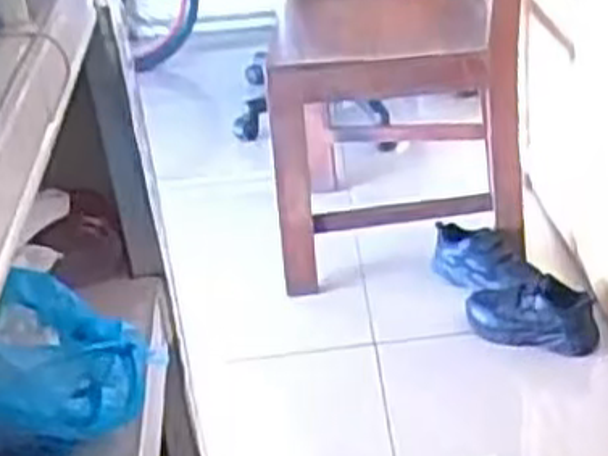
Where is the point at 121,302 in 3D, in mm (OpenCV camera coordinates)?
(-203, 83, 1213)

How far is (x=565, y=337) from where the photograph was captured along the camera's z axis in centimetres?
168.5

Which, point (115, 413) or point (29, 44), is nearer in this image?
point (29, 44)

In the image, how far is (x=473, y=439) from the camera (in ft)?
5.59

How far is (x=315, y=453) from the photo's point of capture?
1.69 m

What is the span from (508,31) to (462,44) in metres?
0.14

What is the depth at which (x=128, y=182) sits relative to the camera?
1.22 m

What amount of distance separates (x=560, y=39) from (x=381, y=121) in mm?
441

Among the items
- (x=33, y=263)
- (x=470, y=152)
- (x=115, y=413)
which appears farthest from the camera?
(x=470, y=152)

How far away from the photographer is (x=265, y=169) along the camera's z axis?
231.8 cm

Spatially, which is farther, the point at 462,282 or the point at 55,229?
the point at 462,282

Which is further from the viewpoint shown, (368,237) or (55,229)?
(368,237)

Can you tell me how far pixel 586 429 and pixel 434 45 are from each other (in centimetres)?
68.0

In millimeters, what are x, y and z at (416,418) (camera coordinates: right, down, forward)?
(185, 311, 1705)

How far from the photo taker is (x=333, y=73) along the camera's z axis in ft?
5.67

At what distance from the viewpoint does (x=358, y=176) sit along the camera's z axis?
2428 mm

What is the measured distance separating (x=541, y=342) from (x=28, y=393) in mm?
983

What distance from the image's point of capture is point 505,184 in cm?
189.3

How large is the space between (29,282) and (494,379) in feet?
3.02

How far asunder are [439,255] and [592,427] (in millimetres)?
440

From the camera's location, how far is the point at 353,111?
218.0cm

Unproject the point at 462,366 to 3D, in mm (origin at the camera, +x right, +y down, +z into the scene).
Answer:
(259, 227, 1698)

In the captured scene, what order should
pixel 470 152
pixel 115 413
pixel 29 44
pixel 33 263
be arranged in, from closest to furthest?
pixel 29 44 → pixel 115 413 → pixel 33 263 → pixel 470 152
